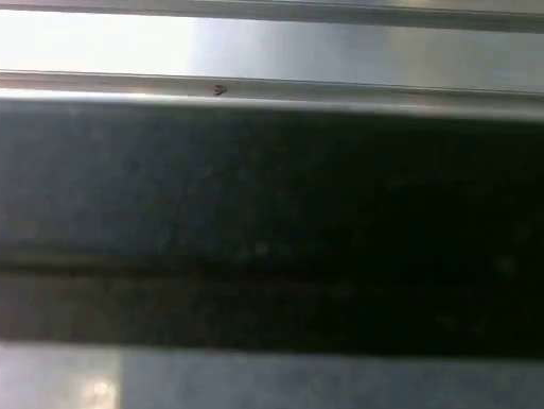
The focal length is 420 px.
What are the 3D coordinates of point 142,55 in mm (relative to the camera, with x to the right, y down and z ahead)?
(-62, -71, 201)

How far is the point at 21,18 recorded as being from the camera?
0.200 meters

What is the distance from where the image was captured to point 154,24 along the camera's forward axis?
204 mm

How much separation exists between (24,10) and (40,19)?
11mm

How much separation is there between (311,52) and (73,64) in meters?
0.113

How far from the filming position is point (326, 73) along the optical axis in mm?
205

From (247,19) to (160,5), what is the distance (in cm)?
4.3

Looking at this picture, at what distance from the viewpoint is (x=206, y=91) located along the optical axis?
203 mm

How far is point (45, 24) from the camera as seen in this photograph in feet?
0.657

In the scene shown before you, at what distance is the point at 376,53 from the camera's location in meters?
0.208

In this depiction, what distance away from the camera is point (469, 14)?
21.4cm

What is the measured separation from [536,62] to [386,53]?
0.073 meters

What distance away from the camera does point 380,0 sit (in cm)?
21.2

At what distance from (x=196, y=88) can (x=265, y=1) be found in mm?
55

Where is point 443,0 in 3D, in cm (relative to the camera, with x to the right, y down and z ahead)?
(8.4, -10.0, 21.4)

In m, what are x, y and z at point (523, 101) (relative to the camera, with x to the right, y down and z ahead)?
(0.121, -0.049, 0.209)

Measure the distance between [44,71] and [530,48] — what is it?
0.772 ft

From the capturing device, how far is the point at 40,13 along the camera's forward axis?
20.1 centimetres
